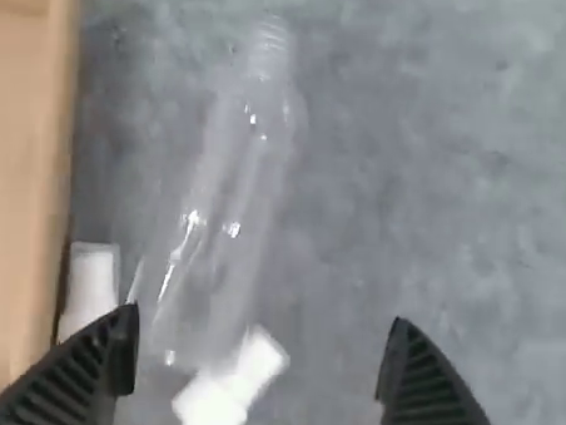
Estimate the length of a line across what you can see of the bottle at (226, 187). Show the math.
Real size ≈ 13.9 cm
Edges: (174, 365), (277, 17)
Size in pixels = √((277 - 174)² + (365 - 17)²) = 363 px
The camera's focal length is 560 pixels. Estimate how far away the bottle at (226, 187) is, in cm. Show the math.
Depth = focal length · real size / size in pixels = 560 · 13.9 / 363 = 21.4 cm
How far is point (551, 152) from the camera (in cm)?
22.6
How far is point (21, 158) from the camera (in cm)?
21.1
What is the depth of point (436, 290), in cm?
21.6
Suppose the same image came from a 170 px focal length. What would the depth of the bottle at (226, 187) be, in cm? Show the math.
Depth = focal length · real size / size in pixels = 170 · 13.9 / 363 = 6.5 cm
